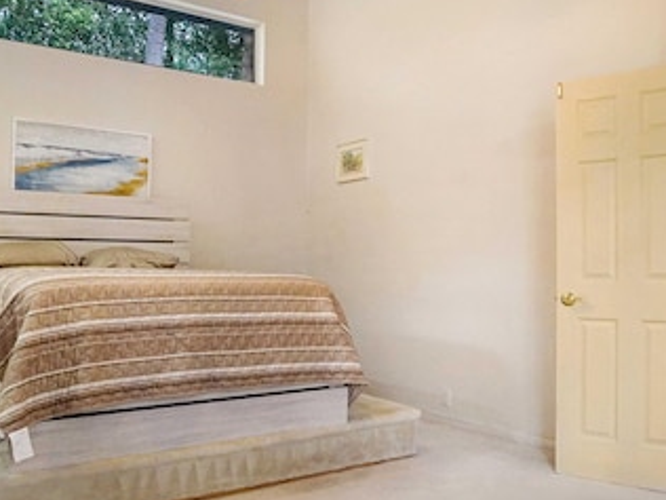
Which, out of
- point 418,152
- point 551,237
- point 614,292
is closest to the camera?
point 614,292

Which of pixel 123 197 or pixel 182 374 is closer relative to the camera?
pixel 182 374

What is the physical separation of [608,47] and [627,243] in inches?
44.5

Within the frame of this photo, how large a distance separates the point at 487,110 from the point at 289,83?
218cm

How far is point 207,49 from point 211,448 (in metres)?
3.68

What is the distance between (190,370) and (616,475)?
7.05 ft

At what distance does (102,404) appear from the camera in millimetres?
2486

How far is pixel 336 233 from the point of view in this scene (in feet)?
17.8

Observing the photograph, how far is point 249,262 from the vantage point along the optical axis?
5486mm

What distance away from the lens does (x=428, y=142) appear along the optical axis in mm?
4551

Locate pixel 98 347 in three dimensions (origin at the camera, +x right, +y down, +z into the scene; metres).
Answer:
(-0.94, 0.39, 2.52)

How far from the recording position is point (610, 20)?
349 cm

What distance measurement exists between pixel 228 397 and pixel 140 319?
579 mm

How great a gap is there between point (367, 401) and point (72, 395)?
6.03 ft

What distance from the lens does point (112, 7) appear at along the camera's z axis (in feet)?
16.3

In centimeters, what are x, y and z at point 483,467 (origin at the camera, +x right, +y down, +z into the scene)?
(79, 115, 331)

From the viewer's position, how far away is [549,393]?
3.73 meters

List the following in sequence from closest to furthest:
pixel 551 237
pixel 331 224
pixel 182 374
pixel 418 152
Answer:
pixel 182 374 → pixel 551 237 → pixel 418 152 → pixel 331 224

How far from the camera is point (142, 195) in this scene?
493 cm

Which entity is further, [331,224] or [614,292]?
[331,224]

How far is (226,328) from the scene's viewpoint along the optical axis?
9.38 feet

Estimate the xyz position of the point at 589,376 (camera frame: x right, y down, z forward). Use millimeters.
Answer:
(1314, 653, 3237)

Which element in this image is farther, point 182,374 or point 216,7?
point 216,7
